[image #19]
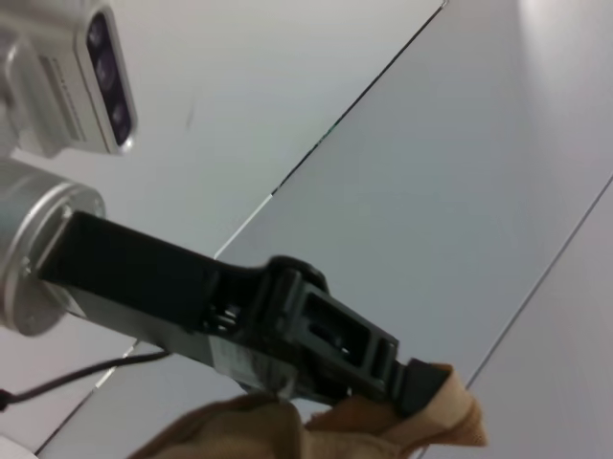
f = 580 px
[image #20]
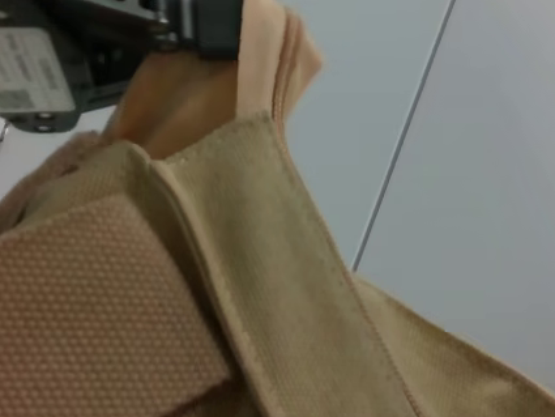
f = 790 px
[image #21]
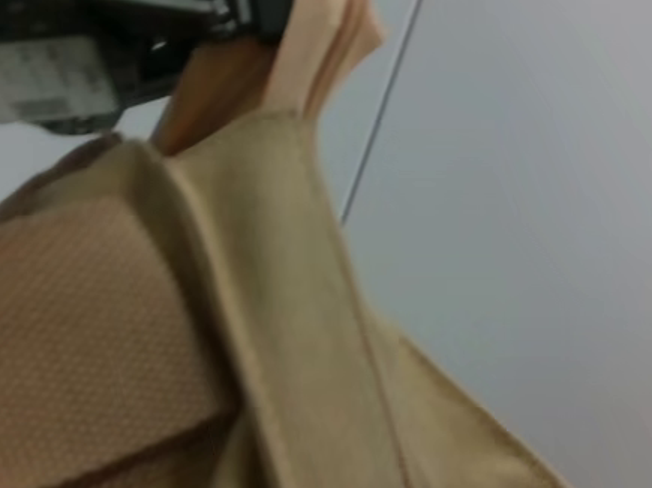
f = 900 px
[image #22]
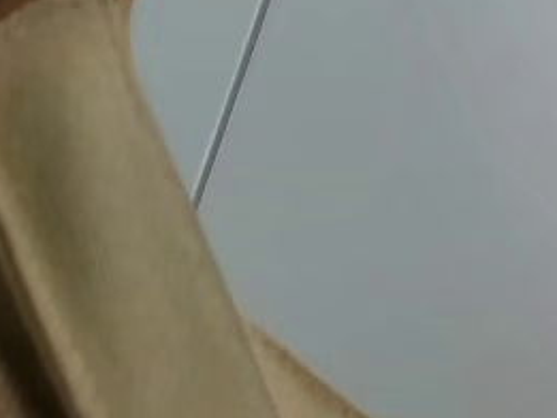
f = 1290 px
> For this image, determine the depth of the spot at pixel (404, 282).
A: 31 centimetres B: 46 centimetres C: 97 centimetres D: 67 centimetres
B
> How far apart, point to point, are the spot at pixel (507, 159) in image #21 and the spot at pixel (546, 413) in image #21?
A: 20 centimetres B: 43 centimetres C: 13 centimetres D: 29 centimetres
C
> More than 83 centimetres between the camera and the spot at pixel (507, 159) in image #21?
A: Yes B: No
B
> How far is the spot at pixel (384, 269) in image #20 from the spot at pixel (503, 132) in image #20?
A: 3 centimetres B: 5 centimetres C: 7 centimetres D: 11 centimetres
D
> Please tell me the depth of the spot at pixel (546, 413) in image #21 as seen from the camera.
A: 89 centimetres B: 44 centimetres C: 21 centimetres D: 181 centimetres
B
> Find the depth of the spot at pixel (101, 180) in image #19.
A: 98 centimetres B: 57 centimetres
B
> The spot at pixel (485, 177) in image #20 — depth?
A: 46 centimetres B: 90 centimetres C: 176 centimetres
A
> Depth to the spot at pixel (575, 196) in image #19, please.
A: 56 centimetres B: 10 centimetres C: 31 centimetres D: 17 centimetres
A
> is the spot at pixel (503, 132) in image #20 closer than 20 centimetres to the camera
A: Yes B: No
B
